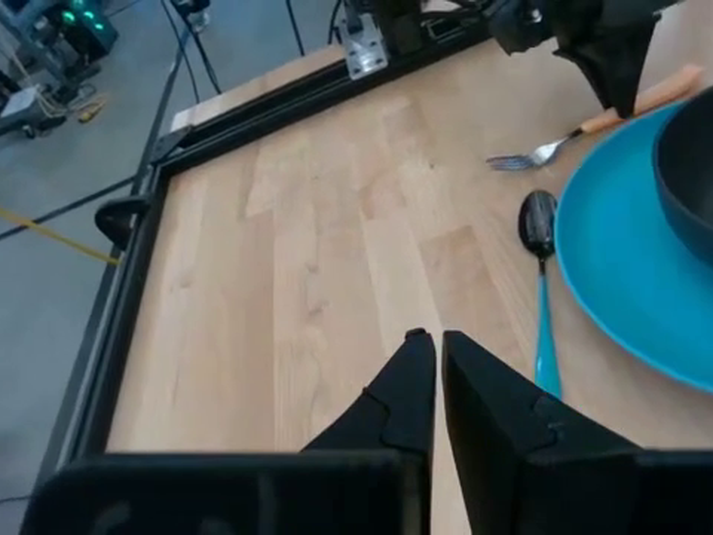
Operator: delta depth the surface at <177, 124> vs the surface at <391, 235> in cm? Answer in JSON.
Robot: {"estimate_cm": 33.0}
Operator: What's the depth to the surface at <70, 308> in cm? Answer in JSON.
Robot: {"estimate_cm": 222.6}
Operator: Let me know how far beyond the surface at <202, 217> the surface at <75, 321> sits along the viewing direction. Give it in cm. Answer in JSON.
Robot: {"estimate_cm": 156.3}
Operator: What's the distance from my viewpoint to the surface at <31, 28> in cm? Answer in JSON.
Robot: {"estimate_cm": 393.8}
Operator: What distance separates the surface at <584, 260> from the camera in cm? Answer in JSON.
Robot: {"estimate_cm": 31.9}
